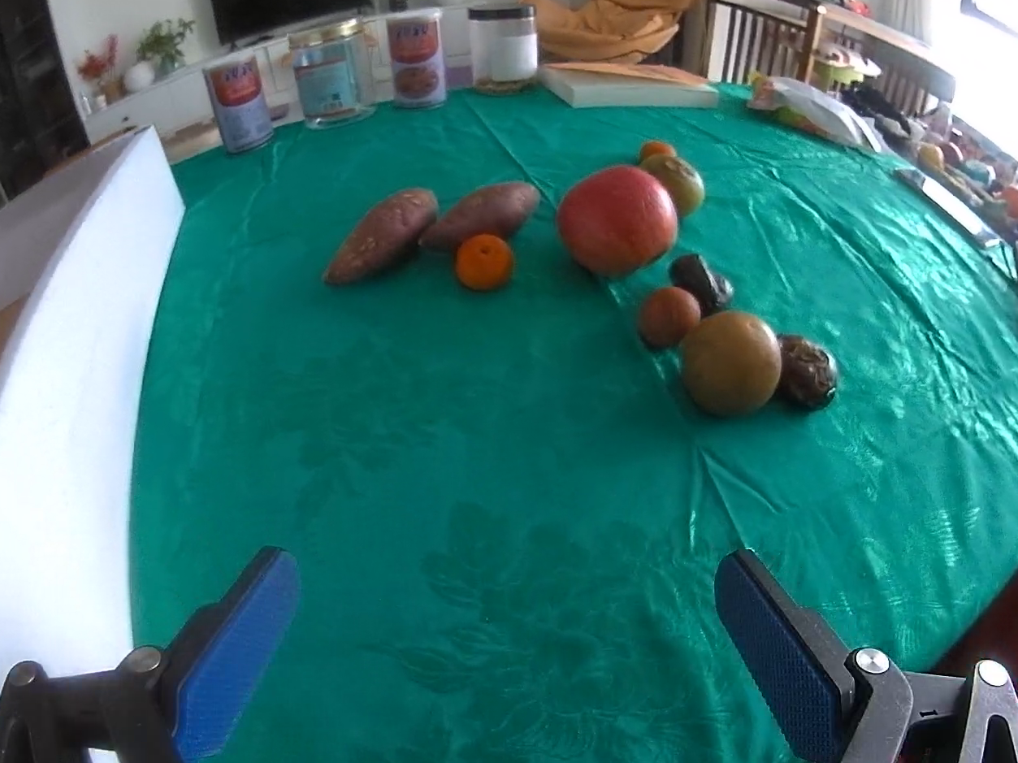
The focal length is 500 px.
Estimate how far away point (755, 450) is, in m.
0.212
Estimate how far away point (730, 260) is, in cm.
30.5
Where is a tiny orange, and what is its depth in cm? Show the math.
Position in the image: (486, 261)
Edge pixels: (455, 262), (514, 262)
Apparent size = 514 − 455 = 59 px
Actual size ≈ 3.3 cm
Depth = focal length × actual size / apparent size = 500 × 3.3 / 59 = 28.0 cm
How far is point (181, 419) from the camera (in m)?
0.232
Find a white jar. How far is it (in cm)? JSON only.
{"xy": [504, 33], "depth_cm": 47.4}
